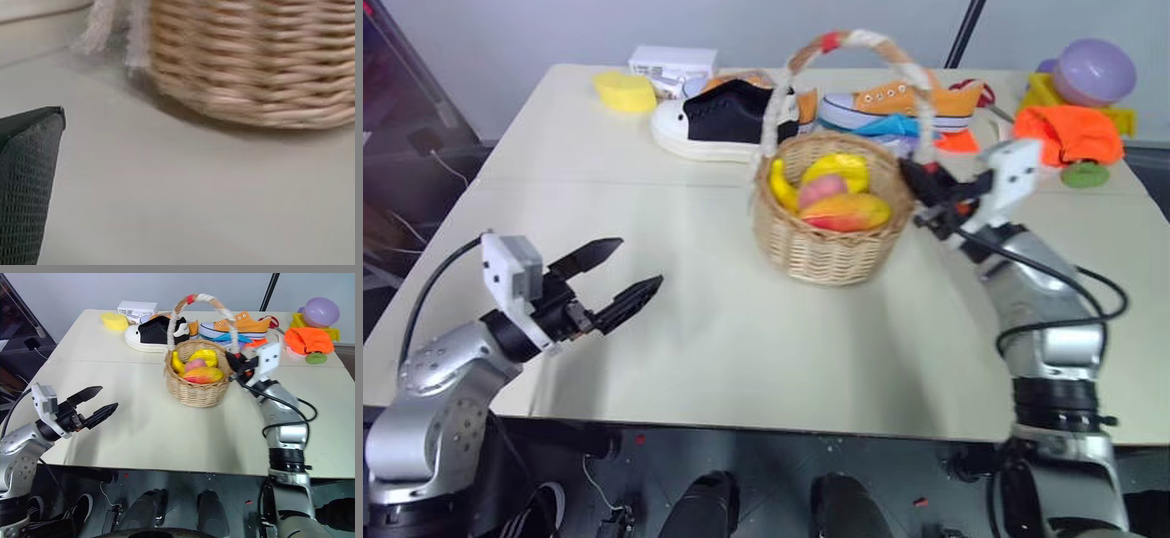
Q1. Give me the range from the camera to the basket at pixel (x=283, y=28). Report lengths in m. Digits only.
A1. 0.245

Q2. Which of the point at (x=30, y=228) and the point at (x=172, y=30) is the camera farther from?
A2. point at (x=172, y=30)

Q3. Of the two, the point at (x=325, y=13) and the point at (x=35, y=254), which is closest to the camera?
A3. point at (x=35, y=254)

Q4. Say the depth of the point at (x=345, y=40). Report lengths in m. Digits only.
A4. 0.252

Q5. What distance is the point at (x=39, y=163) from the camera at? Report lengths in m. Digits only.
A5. 0.092

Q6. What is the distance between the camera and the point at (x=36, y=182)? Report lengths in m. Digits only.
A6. 0.090

